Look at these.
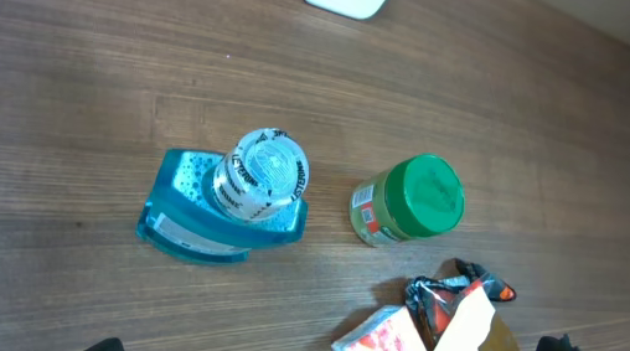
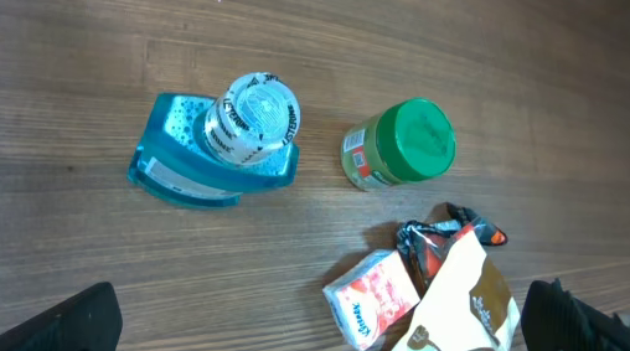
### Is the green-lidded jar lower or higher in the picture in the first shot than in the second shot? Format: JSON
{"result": "lower"}

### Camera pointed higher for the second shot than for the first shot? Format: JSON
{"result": "no"}

